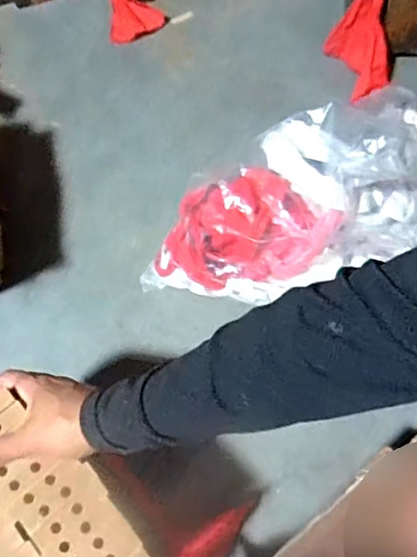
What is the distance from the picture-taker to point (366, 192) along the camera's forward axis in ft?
1.93

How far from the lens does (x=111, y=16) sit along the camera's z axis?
31.37 inches

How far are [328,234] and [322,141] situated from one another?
0.369 feet

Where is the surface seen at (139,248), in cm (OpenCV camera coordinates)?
(-8.7, -3.9, 70.4)

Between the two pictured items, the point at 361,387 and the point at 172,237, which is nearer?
the point at 361,387

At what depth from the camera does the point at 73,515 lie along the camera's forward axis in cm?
42.4

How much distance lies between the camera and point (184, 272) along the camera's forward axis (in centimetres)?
62.8

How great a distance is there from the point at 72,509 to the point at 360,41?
66.1 centimetres

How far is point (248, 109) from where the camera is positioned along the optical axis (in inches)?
29.65

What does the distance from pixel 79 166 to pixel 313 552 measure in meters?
0.53

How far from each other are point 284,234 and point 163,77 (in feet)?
1.04

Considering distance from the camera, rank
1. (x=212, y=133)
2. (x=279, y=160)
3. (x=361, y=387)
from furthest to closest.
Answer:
(x=212, y=133)
(x=279, y=160)
(x=361, y=387)

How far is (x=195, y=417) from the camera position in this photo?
1.285ft

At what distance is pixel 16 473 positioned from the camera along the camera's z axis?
43.2 cm

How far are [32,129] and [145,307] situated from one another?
30.1cm

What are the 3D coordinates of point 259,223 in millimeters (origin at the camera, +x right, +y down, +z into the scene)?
(55, -60, 595)

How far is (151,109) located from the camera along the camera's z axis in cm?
74.1

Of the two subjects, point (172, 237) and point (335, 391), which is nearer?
point (335, 391)

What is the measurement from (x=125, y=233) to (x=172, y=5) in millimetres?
351

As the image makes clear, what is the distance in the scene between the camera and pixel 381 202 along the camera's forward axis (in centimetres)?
61.1

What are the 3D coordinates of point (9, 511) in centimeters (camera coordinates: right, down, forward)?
(-15.3, 17.9, 42.5)

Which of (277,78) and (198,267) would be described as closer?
(198,267)

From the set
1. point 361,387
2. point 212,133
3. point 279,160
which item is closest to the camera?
point 361,387
